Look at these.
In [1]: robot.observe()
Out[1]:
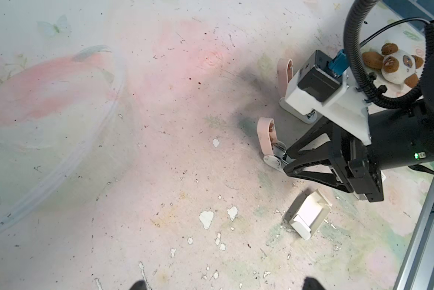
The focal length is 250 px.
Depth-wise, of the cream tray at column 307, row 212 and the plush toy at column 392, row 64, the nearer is the cream tray.
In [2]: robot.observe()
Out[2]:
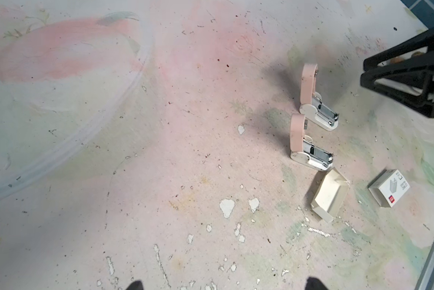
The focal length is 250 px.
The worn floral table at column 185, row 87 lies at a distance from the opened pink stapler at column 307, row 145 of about 0.179 m.
